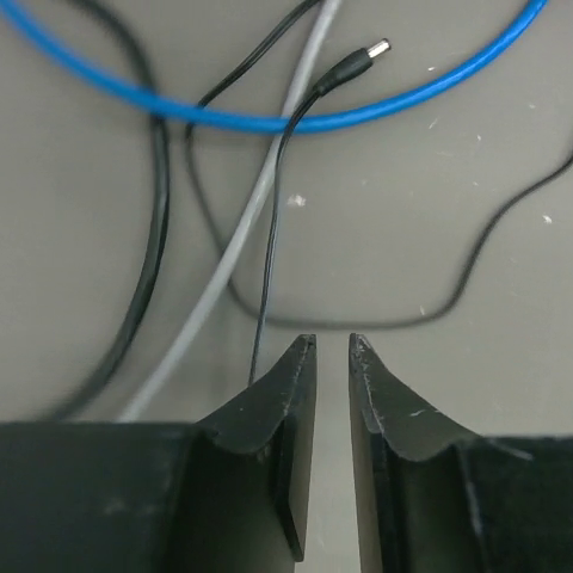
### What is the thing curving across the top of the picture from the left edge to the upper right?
It is a blue cable.

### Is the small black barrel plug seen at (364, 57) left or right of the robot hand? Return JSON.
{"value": "right"}

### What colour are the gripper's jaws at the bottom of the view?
The gripper's jaws are dark grey to black.

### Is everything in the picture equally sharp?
No, some parts are blurry.

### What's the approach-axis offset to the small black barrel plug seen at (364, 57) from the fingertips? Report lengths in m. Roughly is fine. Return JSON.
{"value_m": 0.11}

